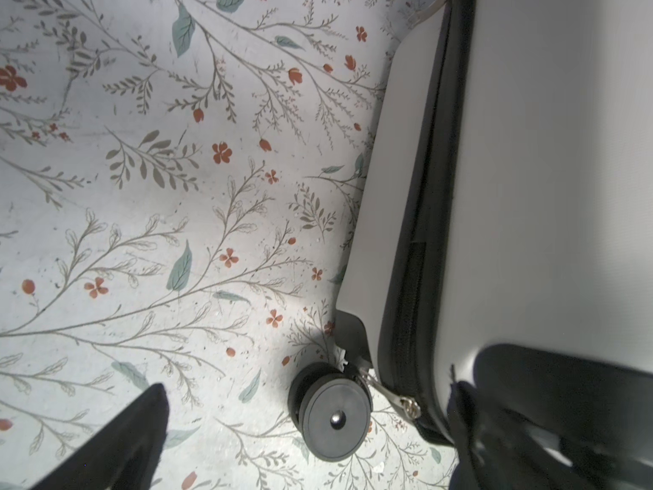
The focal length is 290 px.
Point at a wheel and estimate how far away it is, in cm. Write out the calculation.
Position in the image: (328, 400)
Endpoints: (290, 391), (365, 435)
Size in the image = sqrt((365 - 290)^2 + (435 - 391)^2) = 87 px
True size: about 6.8 cm
Distance = focal length * true size / size in the image = 290 * 6.8 / 87 = 22.7 cm
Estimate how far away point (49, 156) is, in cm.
17.9
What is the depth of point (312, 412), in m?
0.214
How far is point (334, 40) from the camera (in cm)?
29.8
